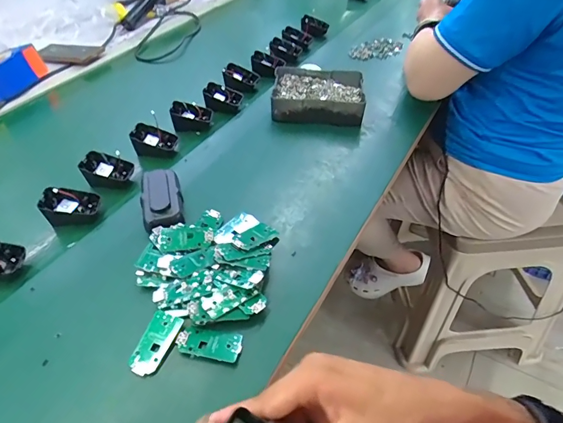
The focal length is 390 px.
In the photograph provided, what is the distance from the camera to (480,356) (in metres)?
1.11

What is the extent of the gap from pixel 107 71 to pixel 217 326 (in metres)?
0.75

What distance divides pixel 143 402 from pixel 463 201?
64.7 cm

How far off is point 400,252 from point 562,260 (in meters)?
0.35

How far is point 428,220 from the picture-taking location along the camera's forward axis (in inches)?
32.32

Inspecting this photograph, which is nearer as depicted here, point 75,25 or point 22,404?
point 22,404

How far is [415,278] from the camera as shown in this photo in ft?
3.62

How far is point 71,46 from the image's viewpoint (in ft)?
3.19

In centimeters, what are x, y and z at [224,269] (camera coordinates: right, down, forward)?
(-6.5, 6.6, 44.7)

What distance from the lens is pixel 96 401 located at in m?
0.36

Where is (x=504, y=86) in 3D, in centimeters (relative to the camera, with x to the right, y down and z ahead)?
(37.1, -20.8, 65.3)

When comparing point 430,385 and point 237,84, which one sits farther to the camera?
point 237,84

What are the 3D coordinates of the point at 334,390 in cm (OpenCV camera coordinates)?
(3.3, 11.2, 24.6)

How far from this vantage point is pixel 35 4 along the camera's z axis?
983 millimetres

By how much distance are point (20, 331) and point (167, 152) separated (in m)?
0.33

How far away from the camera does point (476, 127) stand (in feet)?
2.35

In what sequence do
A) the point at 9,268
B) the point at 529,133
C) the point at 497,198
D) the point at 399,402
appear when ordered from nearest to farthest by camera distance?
the point at 399,402 → the point at 9,268 → the point at 529,133 → the point at 497,198

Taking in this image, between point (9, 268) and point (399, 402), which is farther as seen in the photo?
point (9, 268)

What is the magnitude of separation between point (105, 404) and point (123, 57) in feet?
2.63

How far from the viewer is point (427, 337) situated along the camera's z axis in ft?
3.53

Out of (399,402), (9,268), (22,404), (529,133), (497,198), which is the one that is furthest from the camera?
(497,198)

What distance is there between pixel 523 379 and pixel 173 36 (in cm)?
131.2

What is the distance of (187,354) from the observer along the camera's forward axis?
38.8 cm
